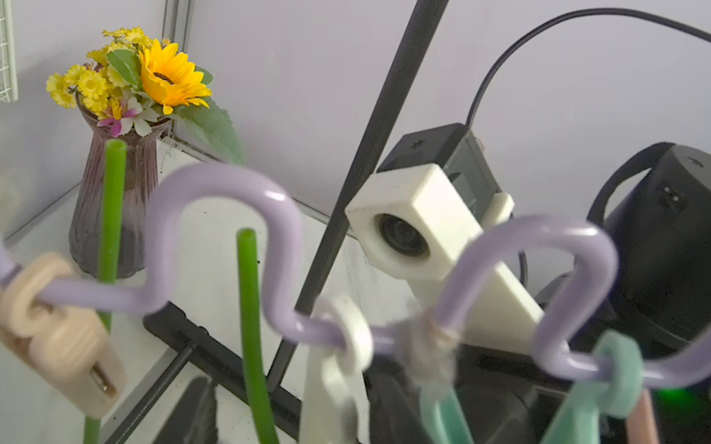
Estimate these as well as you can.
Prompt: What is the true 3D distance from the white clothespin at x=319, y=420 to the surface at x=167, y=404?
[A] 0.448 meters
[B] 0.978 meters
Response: A

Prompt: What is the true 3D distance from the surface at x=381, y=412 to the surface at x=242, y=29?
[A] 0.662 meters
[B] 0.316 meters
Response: A

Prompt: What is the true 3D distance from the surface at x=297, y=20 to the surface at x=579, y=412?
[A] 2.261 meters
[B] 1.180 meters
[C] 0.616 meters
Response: C

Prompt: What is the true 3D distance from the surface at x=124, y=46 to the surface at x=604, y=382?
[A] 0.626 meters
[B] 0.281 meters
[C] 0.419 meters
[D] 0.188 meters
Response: C

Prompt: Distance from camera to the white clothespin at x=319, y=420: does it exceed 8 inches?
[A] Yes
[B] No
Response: B

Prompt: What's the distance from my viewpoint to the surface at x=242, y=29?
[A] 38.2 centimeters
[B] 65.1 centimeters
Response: B

